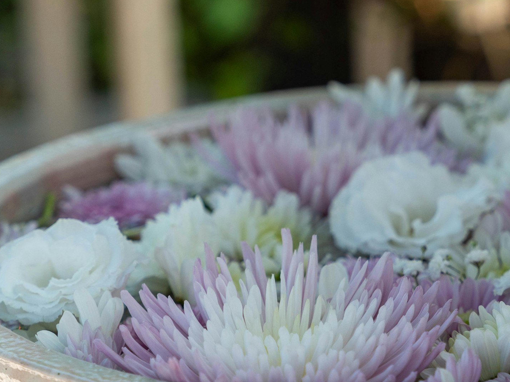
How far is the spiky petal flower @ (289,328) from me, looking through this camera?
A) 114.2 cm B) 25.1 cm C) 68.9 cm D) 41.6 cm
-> C
